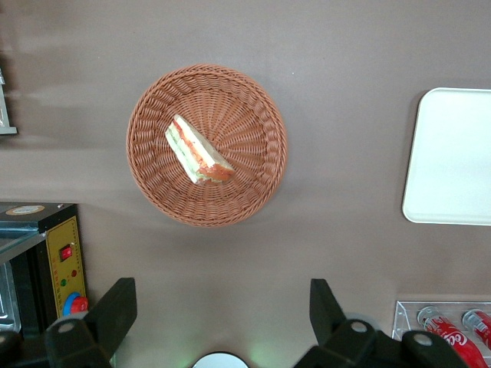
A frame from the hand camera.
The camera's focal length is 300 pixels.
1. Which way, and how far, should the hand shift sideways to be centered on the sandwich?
7cm to the left
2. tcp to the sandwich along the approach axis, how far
34cm
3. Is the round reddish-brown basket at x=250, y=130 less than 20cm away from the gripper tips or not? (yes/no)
no
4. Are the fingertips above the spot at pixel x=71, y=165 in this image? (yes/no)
no
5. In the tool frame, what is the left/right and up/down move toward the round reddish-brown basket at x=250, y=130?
2cm to the right; 9cm up
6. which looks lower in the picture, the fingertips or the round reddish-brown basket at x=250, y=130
the fingertips
